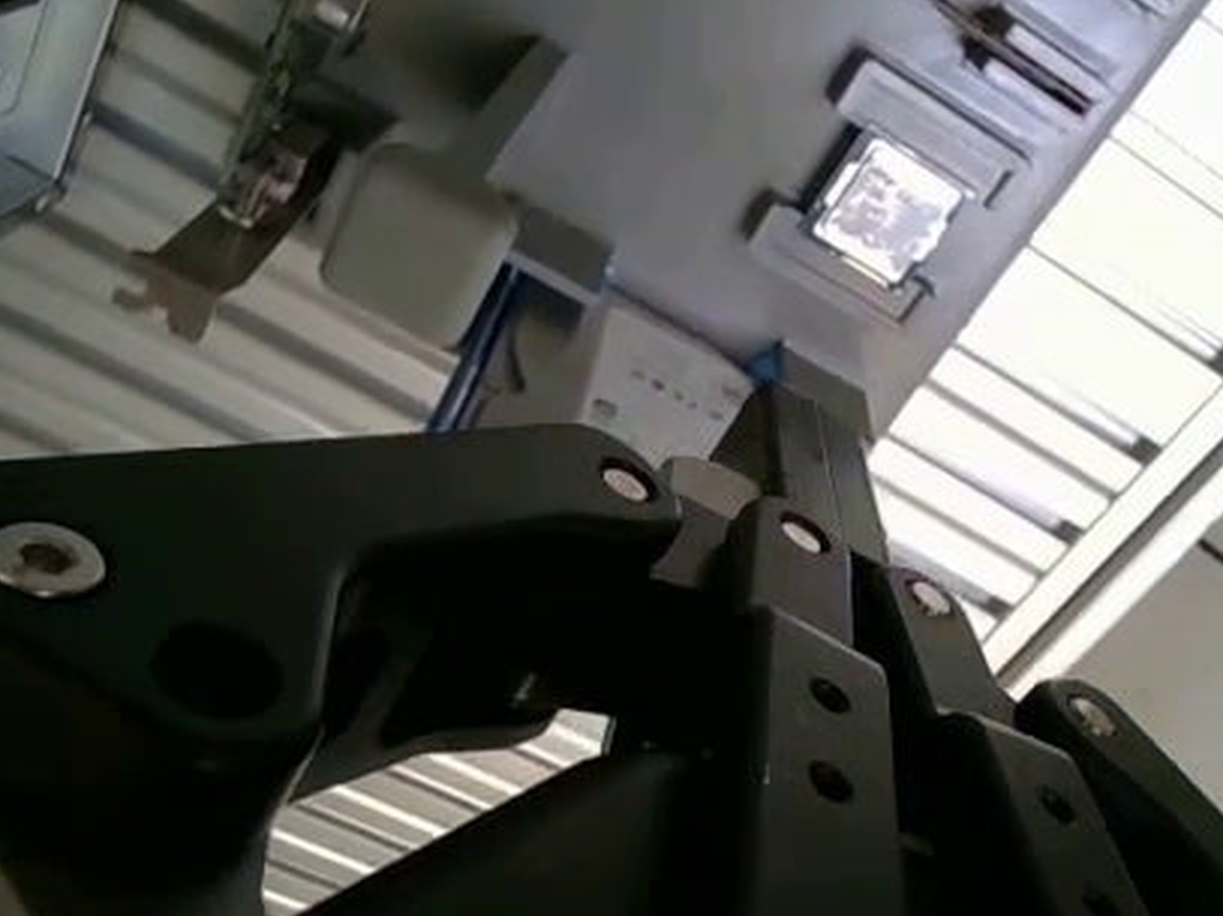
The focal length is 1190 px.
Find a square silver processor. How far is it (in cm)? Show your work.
Pixel: (887, 208)
Endpoints: (833, 176), (937, 247)
Size in the image = sqrt((937 - 833)^2 + (247 - 176)^2) = 126 px
Real size: about 3.7 cm
Depth = focal length * real size / size in the image = 1190 * 3.7 / 126 = 34.9 cm
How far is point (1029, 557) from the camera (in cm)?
42.7
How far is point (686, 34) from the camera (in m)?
0.325
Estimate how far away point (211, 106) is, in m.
0.346
